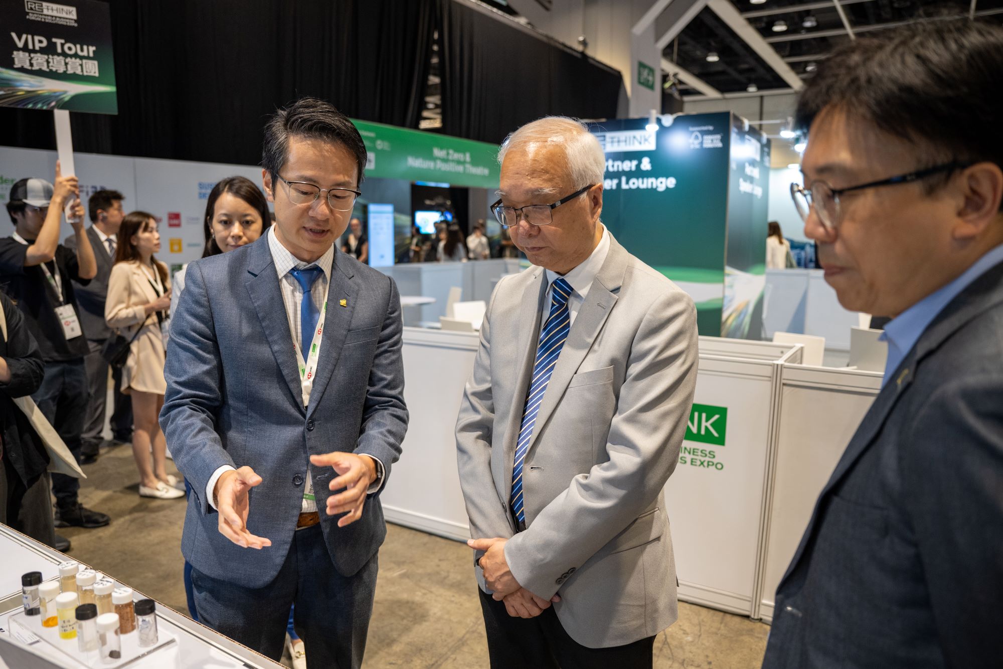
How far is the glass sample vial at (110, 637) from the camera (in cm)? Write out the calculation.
Opposite edges: (107, 612), (110, 660)
True size ≈ 7.6 cm
Apparent size = √((110 − 107)² + (660 − 612)²) = 48 px
Focal length ≈ 650 px
Distance from the camera = focal length × true size ÷ apparent size = 650 × 7.6 ÷ 48 = 102.9 cm
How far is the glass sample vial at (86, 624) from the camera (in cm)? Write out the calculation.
Opposite edges: (85, 603), (89, 651)
True size ≈ 7.8 cm
Apparent size = √((89 − 85)² + (651 − 603)²) = 48 px
Distance from the camera = focal length × true size ÷ apparent size = 650 × 7.8 ÷ 48 = 105.6 cm
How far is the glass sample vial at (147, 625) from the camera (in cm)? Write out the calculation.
Opposite edges: (143, 598), (149, 646)
True size ≈ 7.9 cm
Apparent size = √((149 − 143)² + (646 − 598)²) = 48 px
Distance from the camera = focal length × true size ÷ apparent size = 650 × 7.9 ÷ 48 = 107.0 cm
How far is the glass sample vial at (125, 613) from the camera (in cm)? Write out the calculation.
Opposite edges: (122, 587), (125, 634)
True size ≈ 7.9 cm
Apparent size = √((125 − 122)² + (634 − 587)²) = 47 px
Distance from the camera = focal length × true size ÷ apparent size = 650 × 7.9 ÷ 47 = 109.3 cm
